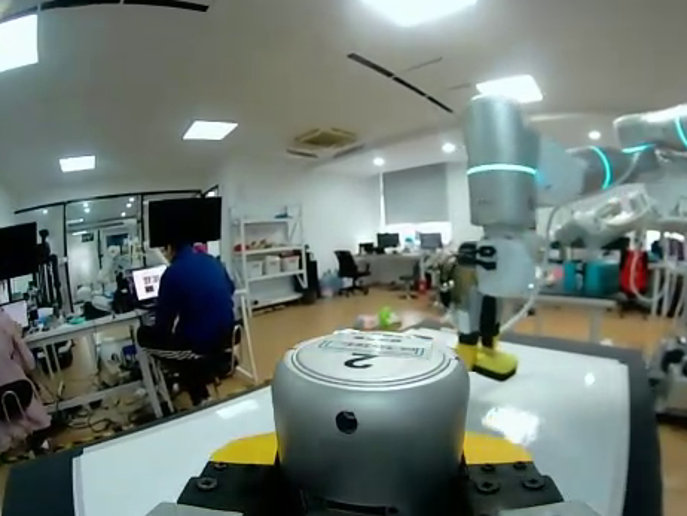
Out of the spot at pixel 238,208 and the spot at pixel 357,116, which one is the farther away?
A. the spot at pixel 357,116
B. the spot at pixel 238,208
B. the spot at pixel 238,208
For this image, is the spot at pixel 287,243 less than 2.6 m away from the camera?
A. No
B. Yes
A. No
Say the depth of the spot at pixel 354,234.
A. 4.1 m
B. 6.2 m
B. 6.2 m
